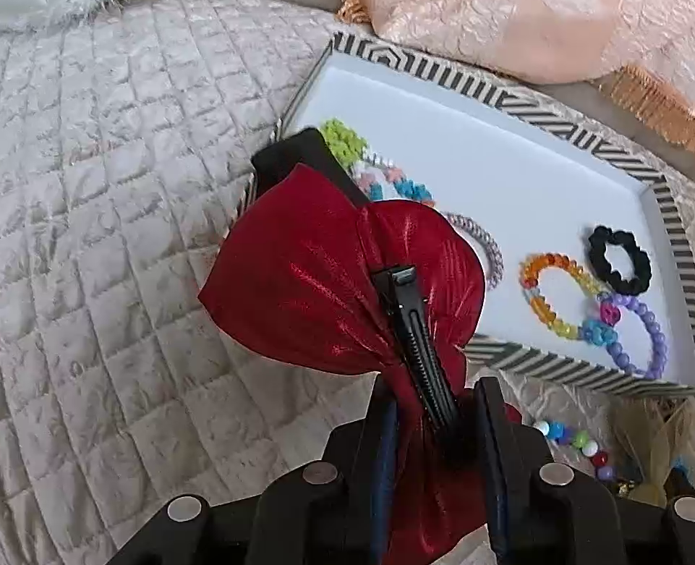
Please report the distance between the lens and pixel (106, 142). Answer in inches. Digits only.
10.4
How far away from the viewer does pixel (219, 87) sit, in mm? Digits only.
313
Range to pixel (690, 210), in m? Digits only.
0.393
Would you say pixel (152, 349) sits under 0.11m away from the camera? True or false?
false
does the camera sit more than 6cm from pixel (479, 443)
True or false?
true
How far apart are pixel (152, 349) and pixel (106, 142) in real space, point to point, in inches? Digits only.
6.2
